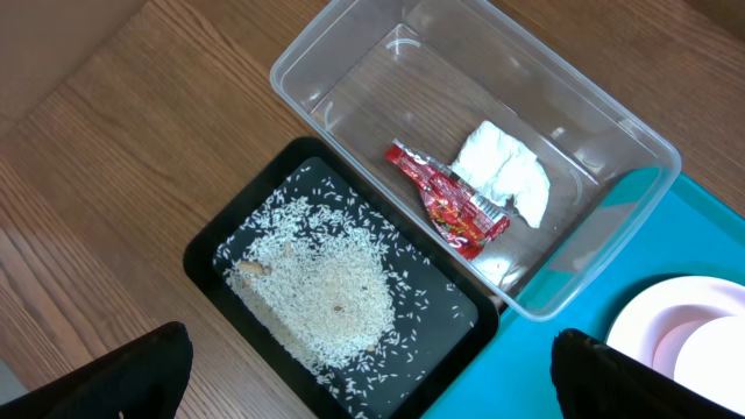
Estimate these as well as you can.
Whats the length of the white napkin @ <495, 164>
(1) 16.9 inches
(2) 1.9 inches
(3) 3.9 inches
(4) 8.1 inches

3

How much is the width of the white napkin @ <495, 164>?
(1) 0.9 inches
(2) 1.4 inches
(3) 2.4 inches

3

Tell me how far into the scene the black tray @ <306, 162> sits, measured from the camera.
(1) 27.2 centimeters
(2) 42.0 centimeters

2

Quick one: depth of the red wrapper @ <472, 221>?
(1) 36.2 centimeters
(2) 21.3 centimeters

1

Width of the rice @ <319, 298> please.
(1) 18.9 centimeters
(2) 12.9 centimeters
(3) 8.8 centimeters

1

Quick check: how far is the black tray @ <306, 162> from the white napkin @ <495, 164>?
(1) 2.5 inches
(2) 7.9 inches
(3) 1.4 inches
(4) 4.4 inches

2

